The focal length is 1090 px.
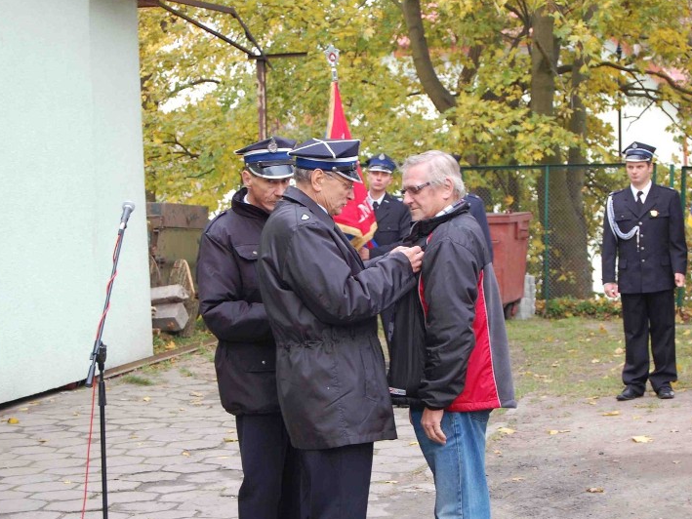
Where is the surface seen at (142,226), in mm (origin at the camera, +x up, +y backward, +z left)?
(373, -12435, 2316)

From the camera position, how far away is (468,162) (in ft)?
67.6

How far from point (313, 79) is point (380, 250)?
898 cm

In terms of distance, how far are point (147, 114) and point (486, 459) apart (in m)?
14.9

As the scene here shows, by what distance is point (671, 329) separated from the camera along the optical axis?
9317 mm

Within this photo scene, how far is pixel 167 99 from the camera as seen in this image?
21.2 m

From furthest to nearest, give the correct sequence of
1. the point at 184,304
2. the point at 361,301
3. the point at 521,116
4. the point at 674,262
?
the point at 521,116 → the point at 184,304 → the point at 674,262 → the point at 361,301

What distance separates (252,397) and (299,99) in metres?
14.9

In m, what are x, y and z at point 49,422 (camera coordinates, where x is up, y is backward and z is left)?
(-1.37, -9.14, 2.49)

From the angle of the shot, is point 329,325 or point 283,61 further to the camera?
point 283,61

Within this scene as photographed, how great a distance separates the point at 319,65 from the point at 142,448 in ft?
37.1

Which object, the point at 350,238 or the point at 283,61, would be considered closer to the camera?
the point at 350,238

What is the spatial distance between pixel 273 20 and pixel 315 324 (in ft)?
49.5

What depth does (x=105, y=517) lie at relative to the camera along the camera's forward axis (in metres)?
5.01

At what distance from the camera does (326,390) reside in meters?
4.02

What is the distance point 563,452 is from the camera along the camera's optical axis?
7641 millimetres

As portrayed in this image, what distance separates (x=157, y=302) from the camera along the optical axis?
14.2 meters

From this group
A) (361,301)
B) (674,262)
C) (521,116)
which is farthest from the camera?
(521,116)

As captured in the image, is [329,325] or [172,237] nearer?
[329,325]

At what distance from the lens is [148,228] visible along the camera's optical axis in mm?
14801

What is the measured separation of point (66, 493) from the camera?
6.87 m

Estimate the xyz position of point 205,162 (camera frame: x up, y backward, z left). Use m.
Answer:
(1.76, -19.76, 2.55)

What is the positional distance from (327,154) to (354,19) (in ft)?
46.7
